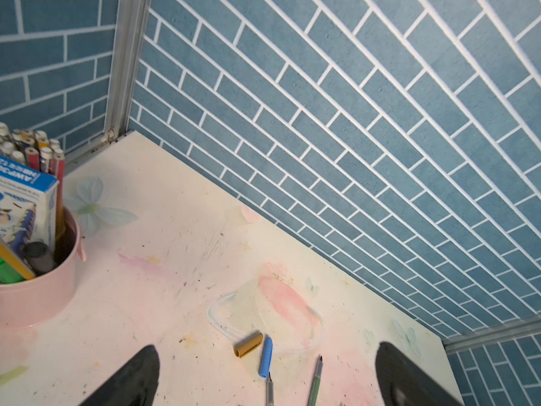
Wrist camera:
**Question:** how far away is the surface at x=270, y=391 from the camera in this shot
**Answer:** ~34.5 cm.

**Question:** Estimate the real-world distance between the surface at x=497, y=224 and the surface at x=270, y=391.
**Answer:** ~58.1 cm.

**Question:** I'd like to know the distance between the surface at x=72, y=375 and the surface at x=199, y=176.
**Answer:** ~38.6 cm.

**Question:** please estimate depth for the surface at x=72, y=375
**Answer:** ~23.9 cm.

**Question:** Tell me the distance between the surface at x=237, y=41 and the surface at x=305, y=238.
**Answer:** ~43.6 cm.

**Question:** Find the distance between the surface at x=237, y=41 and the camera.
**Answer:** ~37.7 cm.

